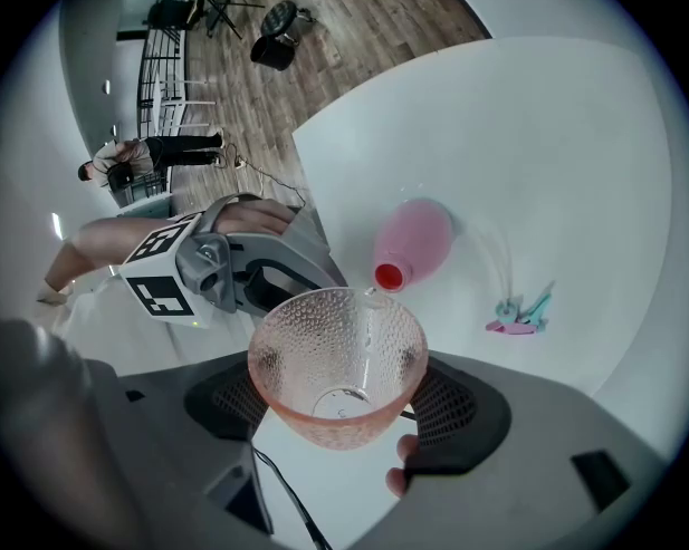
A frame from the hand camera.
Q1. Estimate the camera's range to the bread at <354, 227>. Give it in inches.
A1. Bread not visible

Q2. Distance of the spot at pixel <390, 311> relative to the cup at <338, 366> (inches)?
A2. Approximately 2 inches

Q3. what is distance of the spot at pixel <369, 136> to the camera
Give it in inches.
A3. Approximately 8 inches

